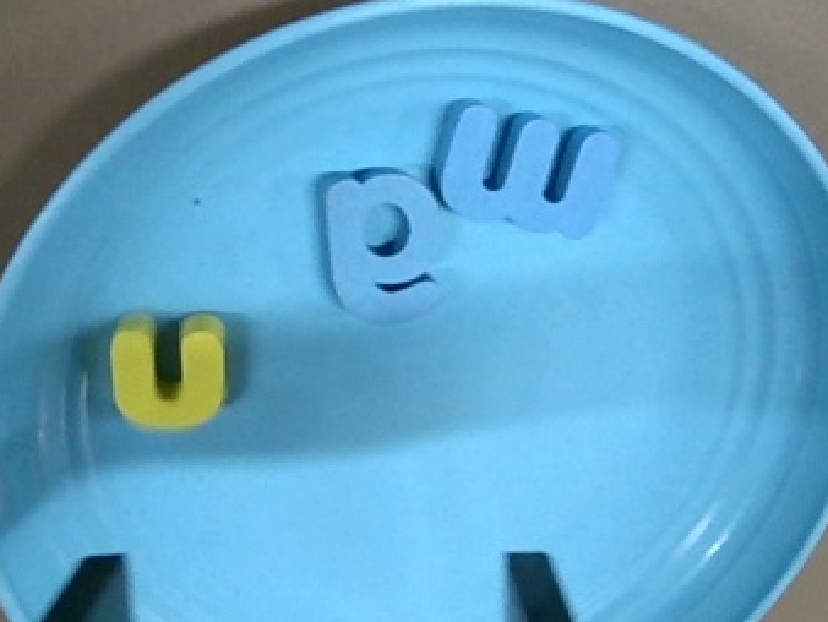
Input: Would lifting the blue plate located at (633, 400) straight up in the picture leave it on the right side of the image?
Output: yes
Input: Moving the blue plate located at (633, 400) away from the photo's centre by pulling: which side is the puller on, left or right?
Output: right
